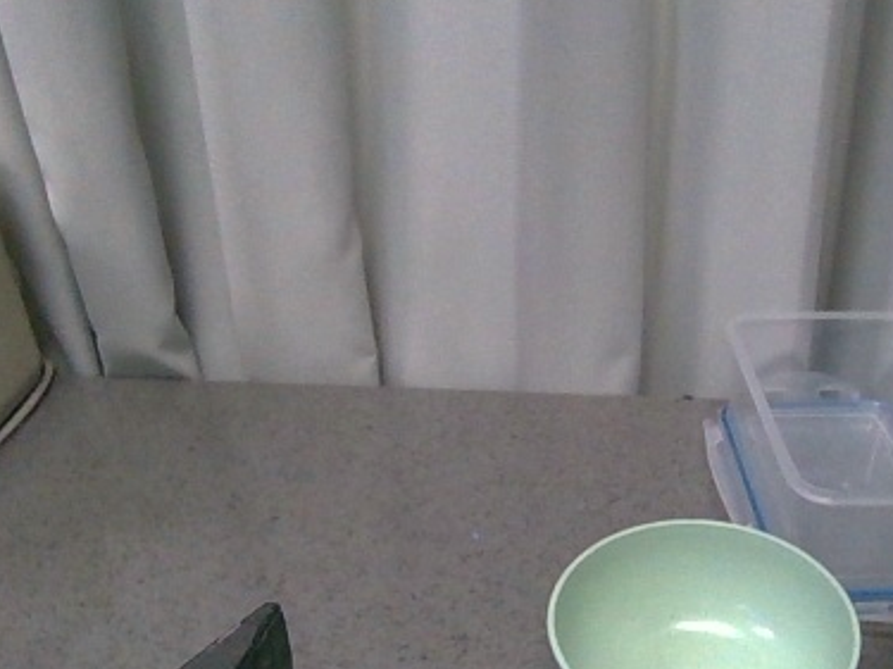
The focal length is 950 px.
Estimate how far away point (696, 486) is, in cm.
60.9
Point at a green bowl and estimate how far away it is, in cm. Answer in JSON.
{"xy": [703, 634], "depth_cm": 47.4}
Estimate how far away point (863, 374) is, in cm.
69.2
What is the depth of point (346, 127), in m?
0.615
